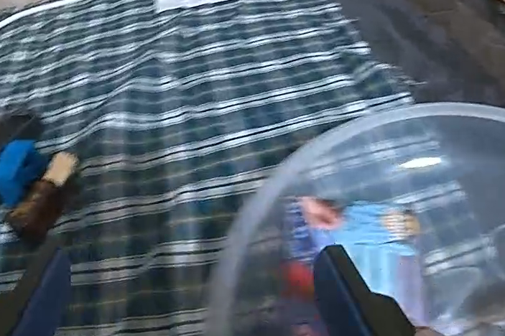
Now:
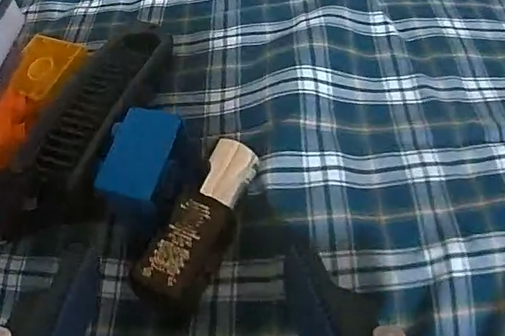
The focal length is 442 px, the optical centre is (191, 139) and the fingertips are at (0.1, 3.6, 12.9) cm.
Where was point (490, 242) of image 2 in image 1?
[210, 183]
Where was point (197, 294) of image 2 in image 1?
[43, 231]
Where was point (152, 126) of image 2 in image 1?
[19, 148]
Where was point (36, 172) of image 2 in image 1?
out of view
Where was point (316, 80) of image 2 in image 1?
[116, 120]
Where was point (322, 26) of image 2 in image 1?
[126, 90]
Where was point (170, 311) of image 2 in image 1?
[28, 238]
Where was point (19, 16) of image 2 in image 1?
out of view
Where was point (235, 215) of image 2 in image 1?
[63, 189]
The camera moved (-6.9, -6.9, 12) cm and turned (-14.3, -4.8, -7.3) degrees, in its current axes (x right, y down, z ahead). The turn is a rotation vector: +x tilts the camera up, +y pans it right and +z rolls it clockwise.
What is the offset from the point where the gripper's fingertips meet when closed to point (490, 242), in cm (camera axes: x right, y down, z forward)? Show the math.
Same point in image 1: (210, 183)
Lens distortion: too large to triangulate
Estimated depth ≈ 12.2 cm
Right of the camera ≈ 10.1 cm
Down from the camera ≈ 3.5 cm
From the fingertips = (right, down, depth) - fingertips = (10.1, 3.5, 12.2) - (0.1, 3.6, 12.9) = (10.0, -0.1, -0.7) cm
If I closed now, would that point be between the fingertips? no
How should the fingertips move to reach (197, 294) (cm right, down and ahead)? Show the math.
Same point in image 1: (43, 231)
Lens distortion: small
With the camera's turn undone = (43, 231) rotated by (14.3, 4.8, 7.3) degrees = (82, 102)
Disparity in y = 102 - 294 = -192 px
Pixels from centre = 102 - 139 = -37 px
Depth = (focal length × move down - pixels from centre × move ahead) / disparity = (442 × (-6.9) - (-37) × 12) / (-192) = (-3049.8 - (-444)) / (-192) = -2605.8 / (-192) = 13.6 cm
Right of the camera ≈ 0.2 cm
Down from the camera ≈ 5.0 cm
From the fingertips = (right, down, depth) - fingertips = (0.2, 5.0, 13.6) - (0.1, 3.6, 12.9) = (0.1, 1.4, 0.7) cm
If I closed now, would that point be between the fingertips? maybe
